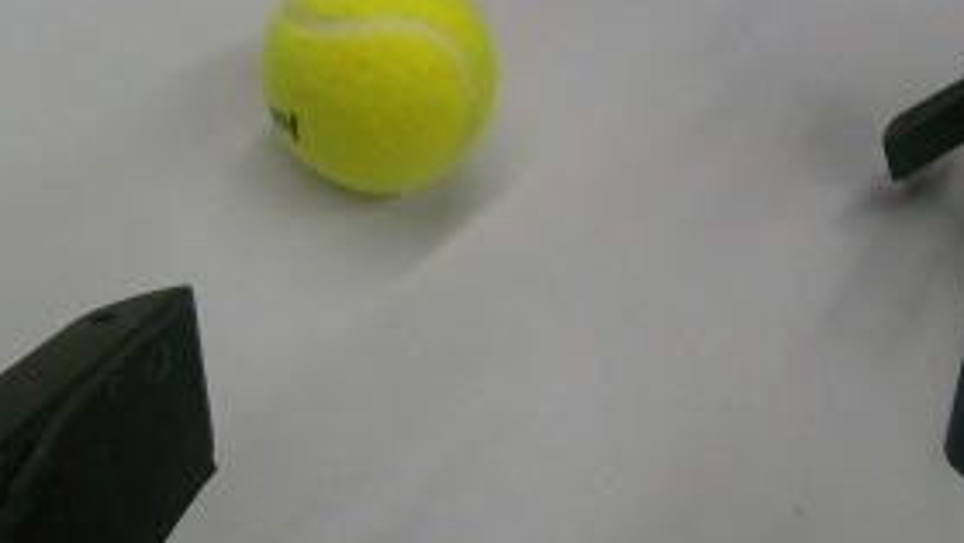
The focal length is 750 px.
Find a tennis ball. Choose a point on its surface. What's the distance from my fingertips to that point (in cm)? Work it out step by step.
Where the fingertips would meet: pixel (564, 314), depth ≈ 11.2 cm
Tennis ball: pixel (378, 50), depth ≈ 18.6 cm
Forward = object depth - fingertip depth = 18.6 - 11.2 = 7.4 cm
Right of the fingertips ≈ -4.0 cm
Down from the fingertips ≈ -6.4 cm
Straight-line distance = √(forward² + right² + down²) = √(7.4² + (-4.0)² + (-6.4)²) = 10.6 cm
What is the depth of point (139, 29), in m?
0.25
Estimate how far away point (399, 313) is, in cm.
22.0
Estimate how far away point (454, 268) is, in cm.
23.2
